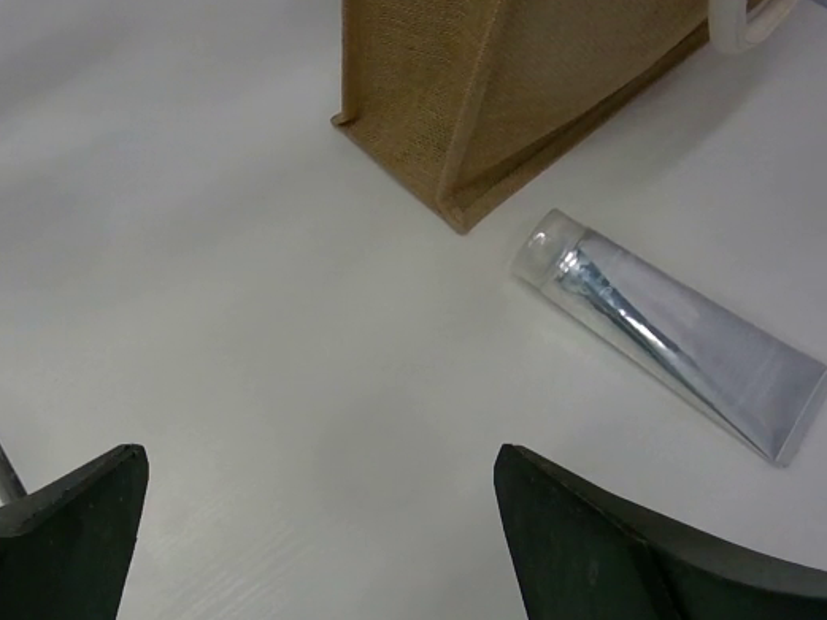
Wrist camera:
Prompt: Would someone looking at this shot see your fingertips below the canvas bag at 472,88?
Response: yes

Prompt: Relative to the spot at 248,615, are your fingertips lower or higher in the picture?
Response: higher

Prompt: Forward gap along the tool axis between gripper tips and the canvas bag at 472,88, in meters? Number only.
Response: 0.260

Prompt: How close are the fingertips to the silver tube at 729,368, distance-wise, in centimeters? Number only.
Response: 33.1

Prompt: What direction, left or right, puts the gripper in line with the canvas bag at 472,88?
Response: right

